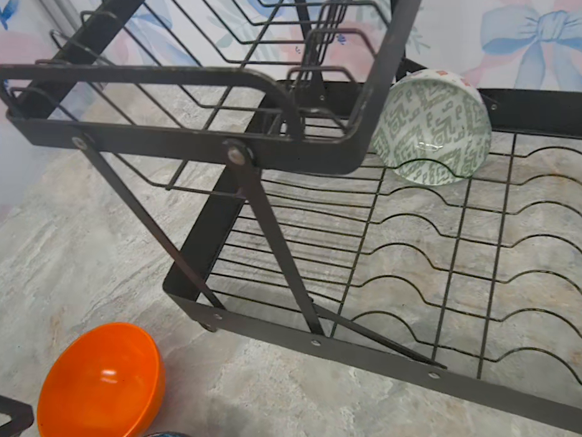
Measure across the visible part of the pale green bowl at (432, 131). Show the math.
True size ≈ 11.1 cm
Edge pixels: (416, 184), (456, 74)
Apparent size = √((456 − 416)² + (184 − 74)²) = 117 px
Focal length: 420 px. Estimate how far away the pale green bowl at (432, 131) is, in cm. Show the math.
Depth = focal length × true size / apparent size = 420 × 11.1 / 117 = 39.8 cm
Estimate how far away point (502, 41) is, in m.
0.469
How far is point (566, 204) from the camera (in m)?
0.392
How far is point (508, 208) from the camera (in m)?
0.405
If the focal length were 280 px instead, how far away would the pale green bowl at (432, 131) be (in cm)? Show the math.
Depth = focal length × true size / apparent size = 280 × 11.1 / 117 = 26.6 cm
